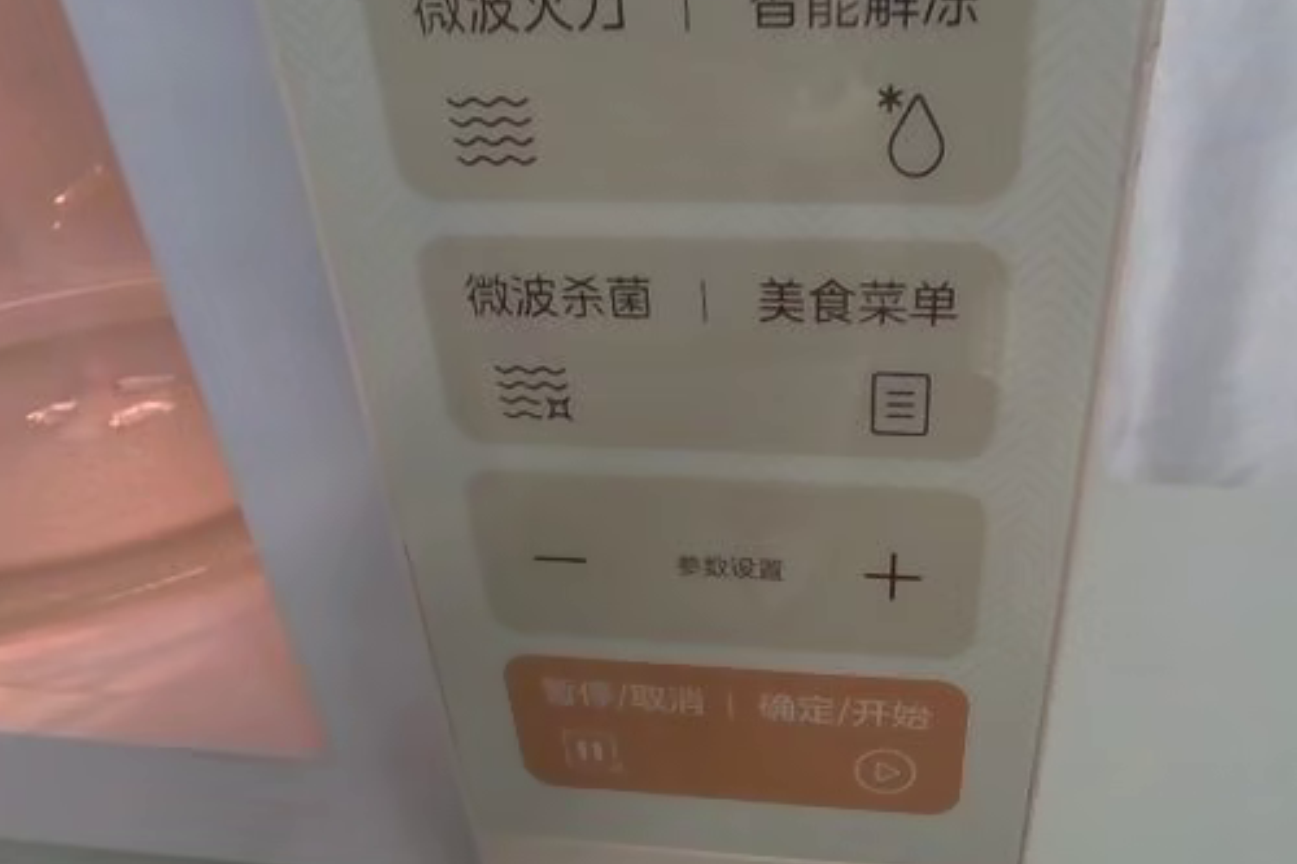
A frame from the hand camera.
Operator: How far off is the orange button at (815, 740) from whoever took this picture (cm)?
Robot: 13.0 cm
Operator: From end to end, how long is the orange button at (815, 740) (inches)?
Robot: 2.3 in
